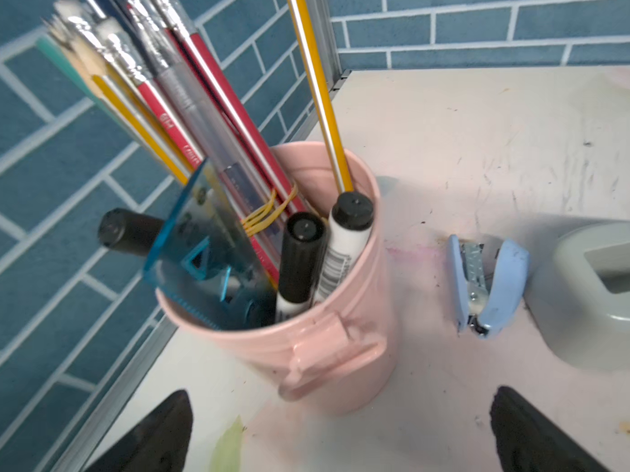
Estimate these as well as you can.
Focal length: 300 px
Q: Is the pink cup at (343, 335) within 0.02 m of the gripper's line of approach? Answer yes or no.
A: Yes
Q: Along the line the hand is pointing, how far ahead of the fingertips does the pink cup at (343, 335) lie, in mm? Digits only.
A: 15
